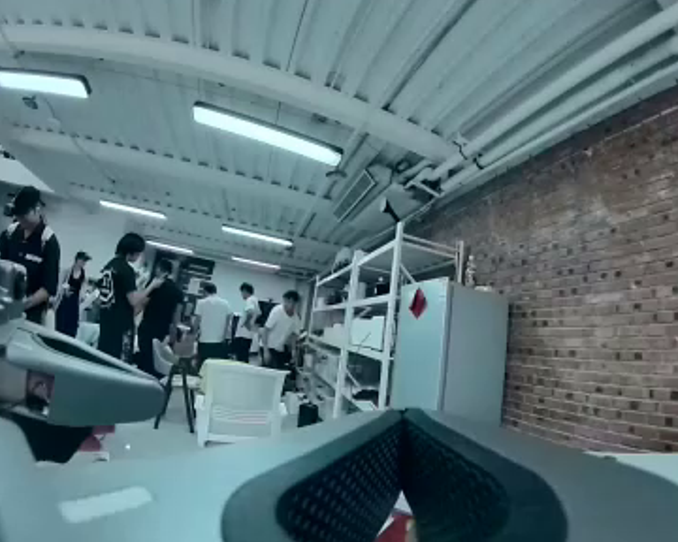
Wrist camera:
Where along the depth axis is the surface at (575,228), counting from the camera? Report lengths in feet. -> Roughly 3.9 ft.
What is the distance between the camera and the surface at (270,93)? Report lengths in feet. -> About 6.0 ft.
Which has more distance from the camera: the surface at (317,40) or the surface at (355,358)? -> The surface at (355,358) is farther.
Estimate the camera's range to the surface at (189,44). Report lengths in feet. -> 5.3 ft or so.
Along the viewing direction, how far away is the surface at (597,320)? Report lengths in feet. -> Roughly 3.3 ft from the viewpoint.
